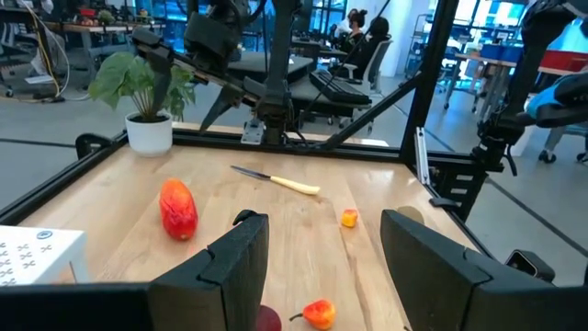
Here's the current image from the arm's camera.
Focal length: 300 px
Input: For my lab report, what is the width of the large red-orange oval fruit at column 176, row 200 in millimetres?
Output: Approx. 47 mm
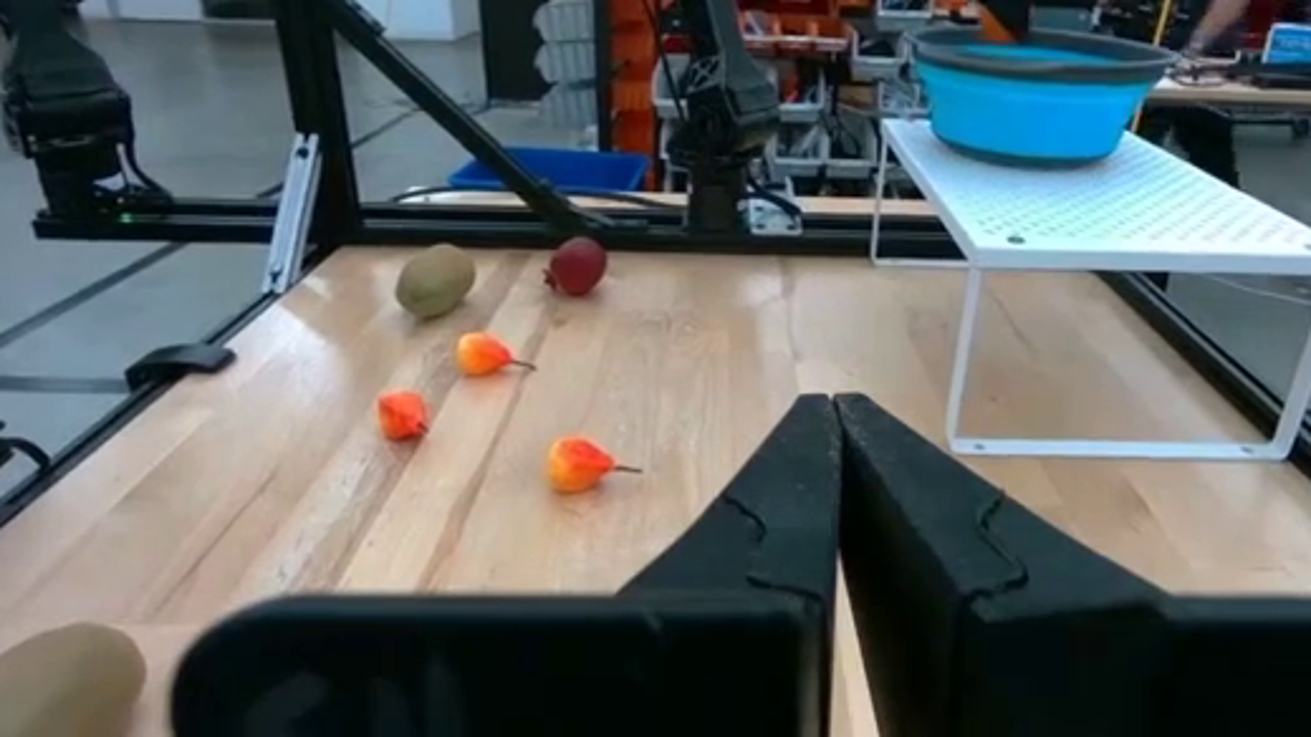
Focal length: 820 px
Input: For my lab report, what is the width of the fruit at column 438, row 271 in millimetres?
Output: Approx. 64 mm
